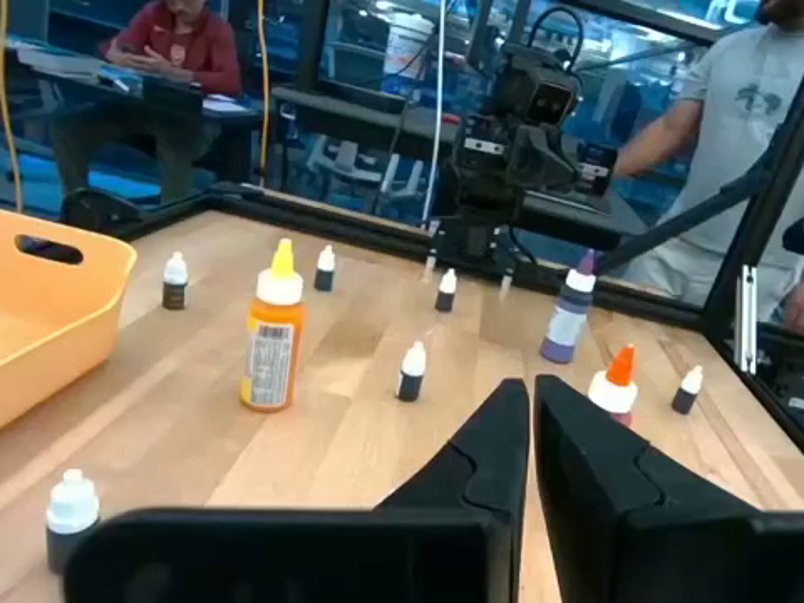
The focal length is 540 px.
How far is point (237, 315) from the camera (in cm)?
48.7
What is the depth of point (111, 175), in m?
2.707
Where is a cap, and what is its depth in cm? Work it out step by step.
Location: (74, 501)
Edge pixels: (72, 469), (72, 533)
Size in the image = 533 - 469 = 64 px
True size ≈ 2.7 cm
Depth = focal length × true size / size in the image = 540 × 2.7 / 64 = 22.8 cm
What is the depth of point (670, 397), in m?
0.561
